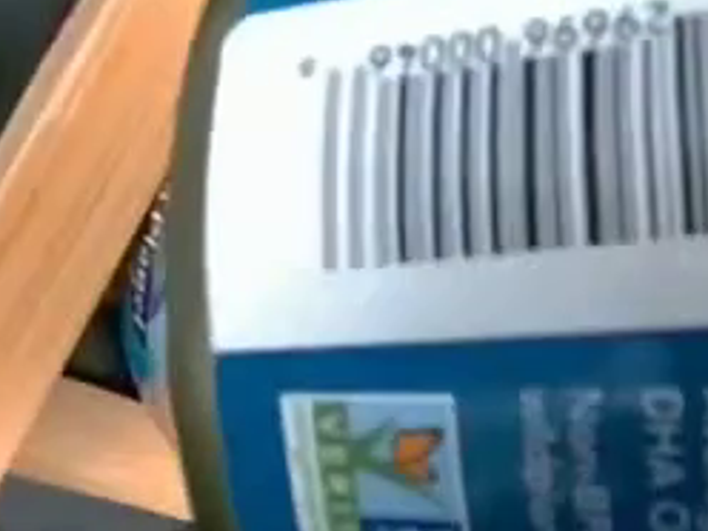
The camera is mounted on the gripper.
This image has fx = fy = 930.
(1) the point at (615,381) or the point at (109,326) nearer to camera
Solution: The point at (615,381)
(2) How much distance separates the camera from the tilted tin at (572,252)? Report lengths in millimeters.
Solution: 53 millimetres
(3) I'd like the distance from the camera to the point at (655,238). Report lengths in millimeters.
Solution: 51 millimetres
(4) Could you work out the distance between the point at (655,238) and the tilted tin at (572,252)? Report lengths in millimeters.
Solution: 5 millimetres
